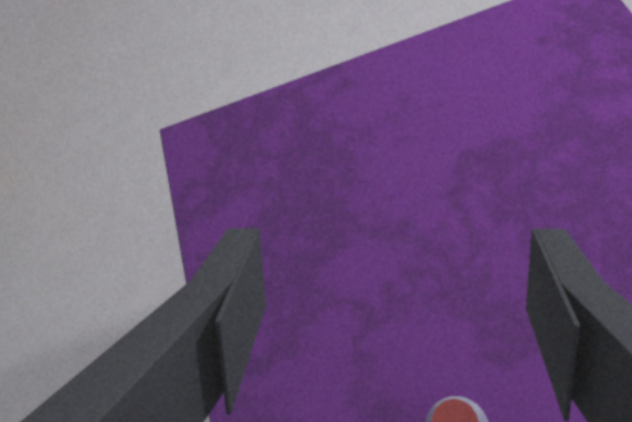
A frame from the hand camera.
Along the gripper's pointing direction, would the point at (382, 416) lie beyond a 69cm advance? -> No.
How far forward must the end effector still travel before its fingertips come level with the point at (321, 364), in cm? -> 32.0cm.
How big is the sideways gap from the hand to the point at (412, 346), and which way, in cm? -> Around 2.2cm right.
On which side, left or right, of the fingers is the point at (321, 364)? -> Going by the photo, left.
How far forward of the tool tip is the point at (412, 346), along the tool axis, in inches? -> Something like 12.8in.
